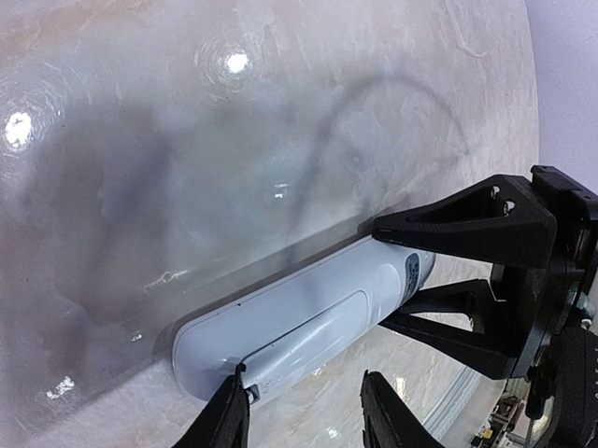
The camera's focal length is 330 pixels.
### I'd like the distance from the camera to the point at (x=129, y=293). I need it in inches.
3.6

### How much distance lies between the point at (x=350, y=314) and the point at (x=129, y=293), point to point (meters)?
0.079

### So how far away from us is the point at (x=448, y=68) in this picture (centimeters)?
19.3

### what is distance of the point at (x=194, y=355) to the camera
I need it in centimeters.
9.2

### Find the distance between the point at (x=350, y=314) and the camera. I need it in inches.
4.8

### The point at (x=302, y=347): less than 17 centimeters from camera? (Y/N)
Y

